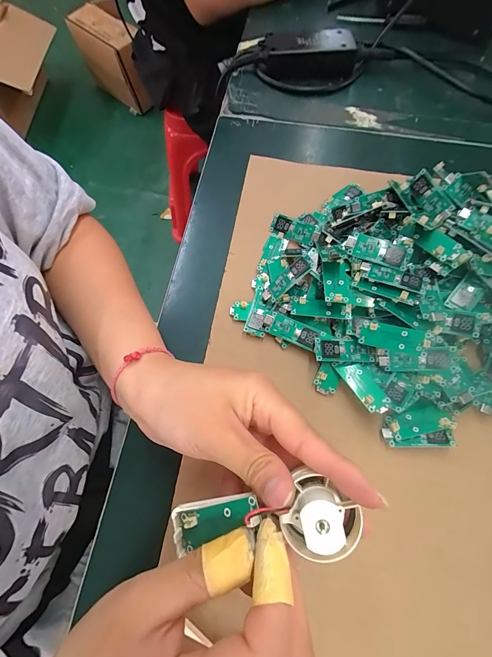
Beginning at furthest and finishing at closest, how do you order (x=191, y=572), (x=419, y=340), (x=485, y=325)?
(x=485, y=325)
(x=419, y=340)
(x=191, y=572)

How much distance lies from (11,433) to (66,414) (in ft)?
0.10

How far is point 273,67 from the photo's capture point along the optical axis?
1.302 feet

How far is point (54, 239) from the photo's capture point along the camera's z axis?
0.25m

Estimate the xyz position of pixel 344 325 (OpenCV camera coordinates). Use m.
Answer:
(0.084, -0.003, 0.264)

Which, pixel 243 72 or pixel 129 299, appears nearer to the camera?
pixel 129 299

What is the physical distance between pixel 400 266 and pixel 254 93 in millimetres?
308

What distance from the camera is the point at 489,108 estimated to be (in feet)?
1.29

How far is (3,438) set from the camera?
0.542 feet

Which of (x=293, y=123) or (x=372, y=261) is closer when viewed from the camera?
(x=372, y=261)

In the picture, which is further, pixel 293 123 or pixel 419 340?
pixel 293 123

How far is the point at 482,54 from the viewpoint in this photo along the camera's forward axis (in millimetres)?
419

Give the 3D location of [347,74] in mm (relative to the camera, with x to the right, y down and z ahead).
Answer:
(132, -329, 401)

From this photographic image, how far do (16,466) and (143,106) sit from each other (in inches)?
60.51

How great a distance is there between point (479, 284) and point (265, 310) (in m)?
0.17

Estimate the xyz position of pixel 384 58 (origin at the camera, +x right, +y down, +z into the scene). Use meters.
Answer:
(0.182, -0.355, 0.407)

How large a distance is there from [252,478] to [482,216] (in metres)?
0.28

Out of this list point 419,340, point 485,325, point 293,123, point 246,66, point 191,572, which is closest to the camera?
point 191,572

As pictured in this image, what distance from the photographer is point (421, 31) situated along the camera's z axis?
0.45 m

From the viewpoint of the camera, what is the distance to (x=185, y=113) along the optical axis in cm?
72.5

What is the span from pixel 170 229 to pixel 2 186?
40.75 inches

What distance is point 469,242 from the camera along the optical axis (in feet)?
0.80

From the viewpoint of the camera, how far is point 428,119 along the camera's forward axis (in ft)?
1.24
